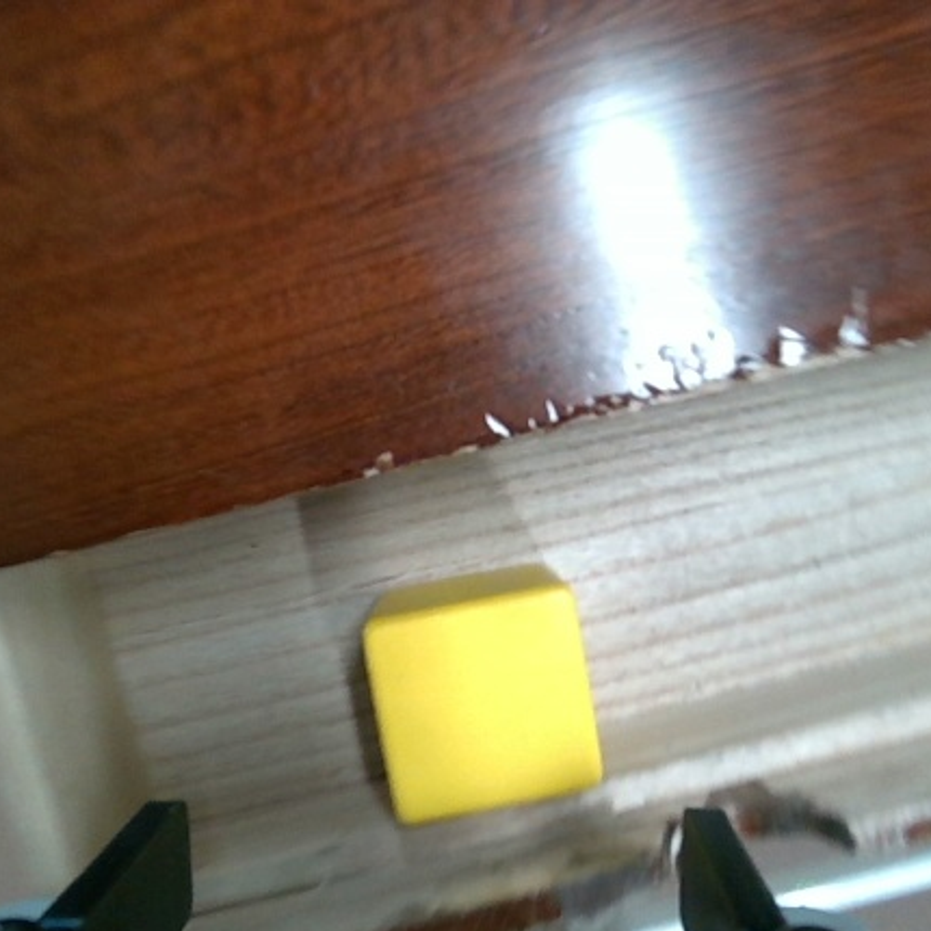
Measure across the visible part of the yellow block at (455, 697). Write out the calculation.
Real size ≈ 5.0 cm
Edges: (378, 712), (586, 672)
Apparent size = √((586 - 378)² + (712 - 672)²) = 212 px
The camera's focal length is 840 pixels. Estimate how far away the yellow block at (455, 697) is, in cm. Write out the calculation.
Distance from the camera = focal length × real size / apparent size = 840 × 5.0 / 212 = 19.8 cm
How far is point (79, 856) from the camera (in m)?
0.197
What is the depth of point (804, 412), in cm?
24.8
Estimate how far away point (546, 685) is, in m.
0.198
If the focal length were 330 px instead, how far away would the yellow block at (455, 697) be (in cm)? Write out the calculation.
Distance from the camera = focal length × real size / apparent size = 330 × 5.0 / 212 = 7.8 cm
